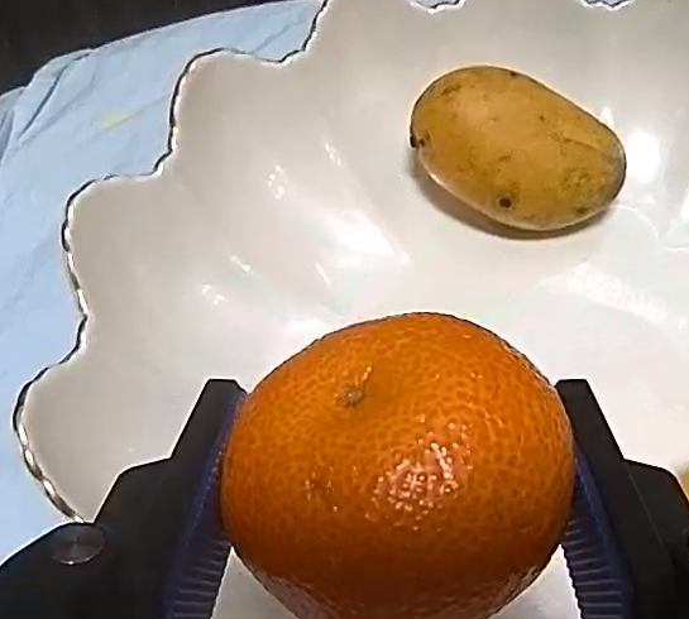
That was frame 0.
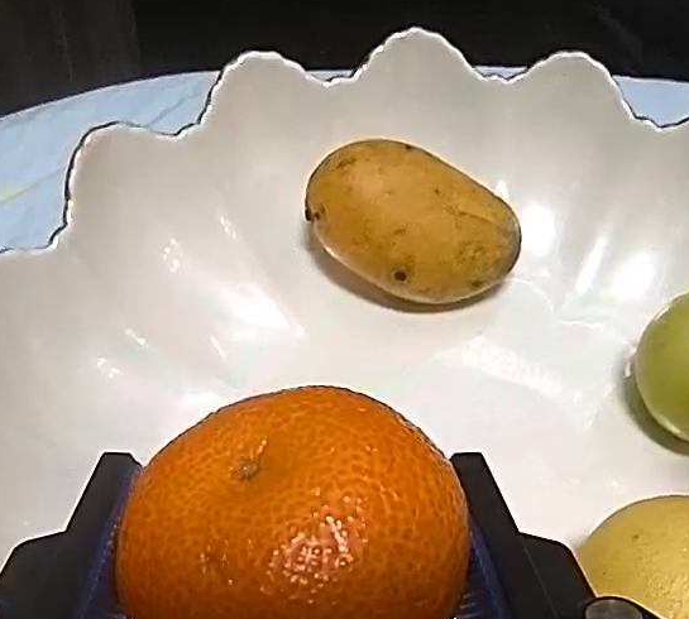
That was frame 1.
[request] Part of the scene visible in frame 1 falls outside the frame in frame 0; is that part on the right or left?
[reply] right
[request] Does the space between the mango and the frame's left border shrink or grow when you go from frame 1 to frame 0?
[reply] grow
